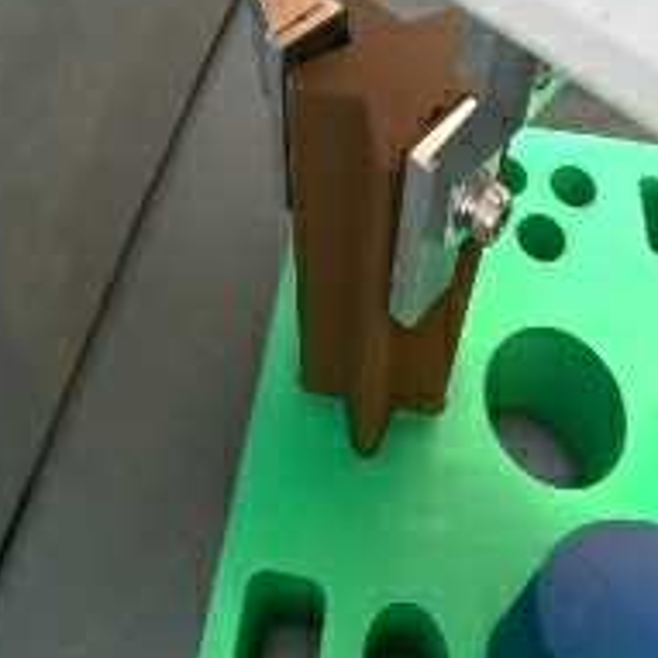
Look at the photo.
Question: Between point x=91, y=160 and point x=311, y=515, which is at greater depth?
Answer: point x=91, y=160

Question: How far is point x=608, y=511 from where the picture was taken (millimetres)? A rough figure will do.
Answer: 186

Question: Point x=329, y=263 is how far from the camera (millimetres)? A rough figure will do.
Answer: 163

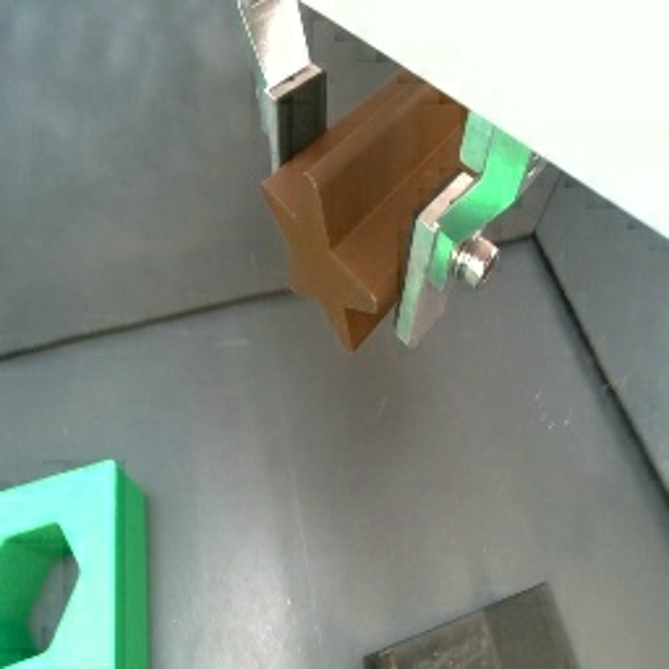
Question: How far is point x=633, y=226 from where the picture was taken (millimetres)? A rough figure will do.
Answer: 318

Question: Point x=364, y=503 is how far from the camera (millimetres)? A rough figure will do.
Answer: 279

